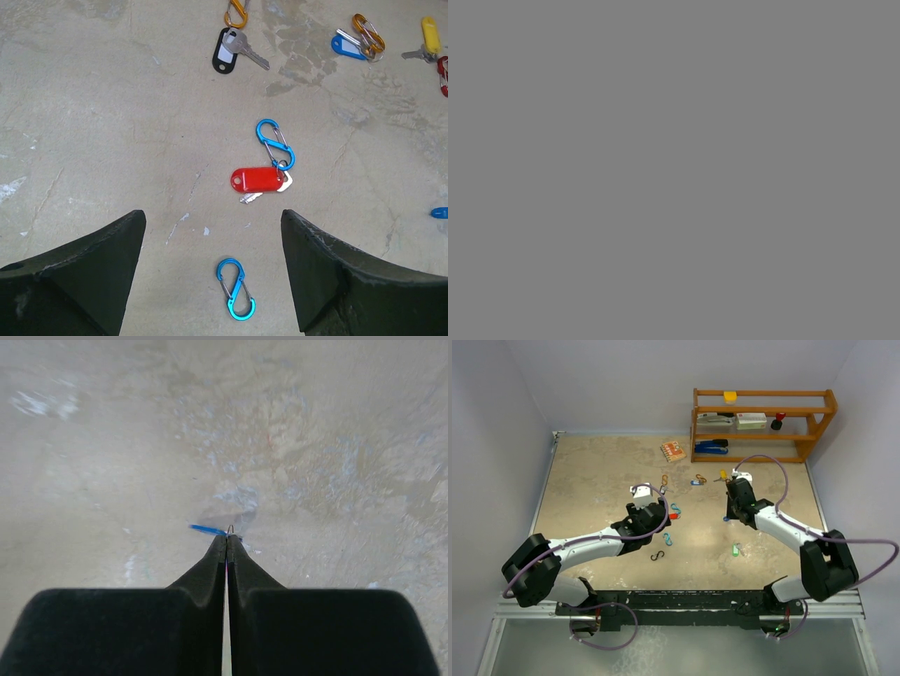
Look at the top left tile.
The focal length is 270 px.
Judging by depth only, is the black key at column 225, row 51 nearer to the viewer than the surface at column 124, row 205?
No.
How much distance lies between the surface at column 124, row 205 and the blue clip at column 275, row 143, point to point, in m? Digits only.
0.142
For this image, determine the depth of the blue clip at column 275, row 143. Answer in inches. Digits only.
9.9
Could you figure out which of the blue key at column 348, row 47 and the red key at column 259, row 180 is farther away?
blue key
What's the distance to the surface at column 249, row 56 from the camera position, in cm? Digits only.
26.6
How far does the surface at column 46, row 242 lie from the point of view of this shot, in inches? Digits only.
7.9
